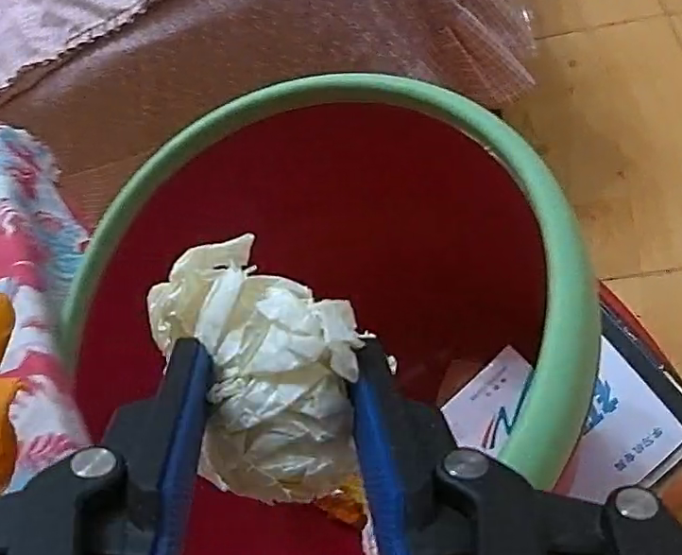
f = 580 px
extra camera distance the spot at column 679, row 494 compared to the spot at column 262, row 196 (cm): 18.8
shallower of the spot at column 487, row 320 and the spot at column 65, row 61: spot at column 487, row 320
the spot at column 232, row 125 z-depth (cm): 27.8
lens-to-spot at column 679, row 352 distance (cm): 60.5
the spot at column 437, row 324 depth from viewpoint (cm): 39.3
